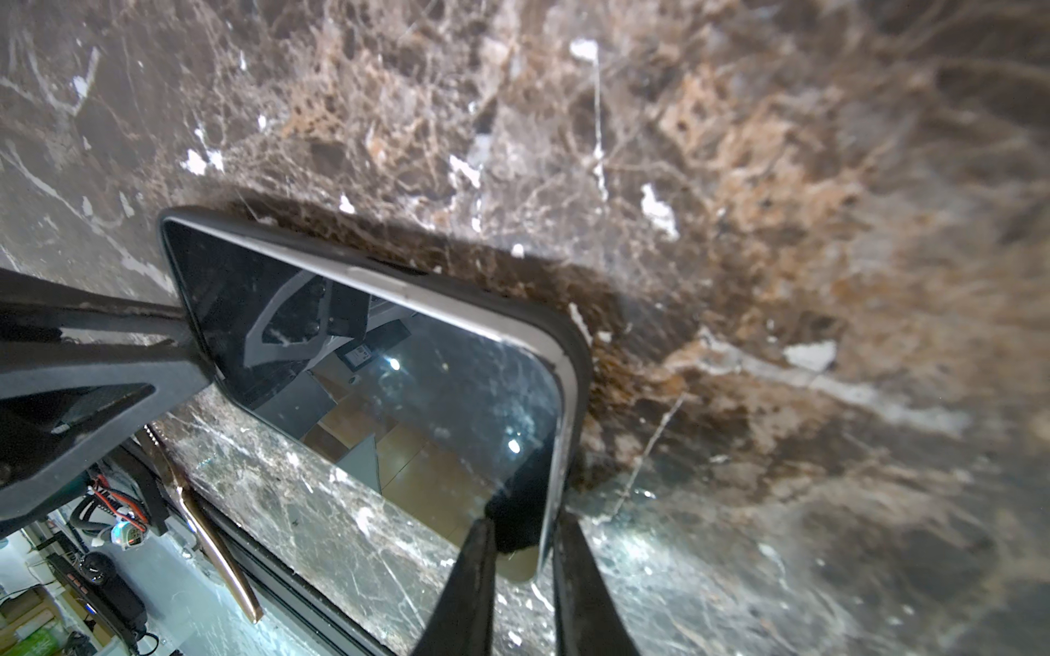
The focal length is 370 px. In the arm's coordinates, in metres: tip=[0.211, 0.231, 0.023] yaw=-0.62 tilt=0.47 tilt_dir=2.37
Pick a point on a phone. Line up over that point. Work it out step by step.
Phone: at (428, 379)
Spot straight below the gripper: (520, 535)
Error right in the picture ≈ -0.024 m
Error up in the picture ≈ 0.037 m
Picture right, in the arm's axes = (cos(yaw), sin(yaw)) = (cos(-0.62), sin(-0.62)) = (0.814, -0.581)
Picture up, in the arm's axes = (-sin(yaw), cos(yaw)) = (0.581, 0.814)
Move = error right * picture right + error up * picture up = -0.024 * (0.814, -0.581) + 0.037 * (0.581, 0.814) = (0.002, 0.044) m
Target = tip + move = (0.211, 0.231) + (0.002, 0.044) = (0.213, 0.275) m
Distance to move = sqrt(0.002^2 + 0.044^2) = 0.044 m
Lined up already (within 0.02 m)? 0.044 >= 0.02, so no
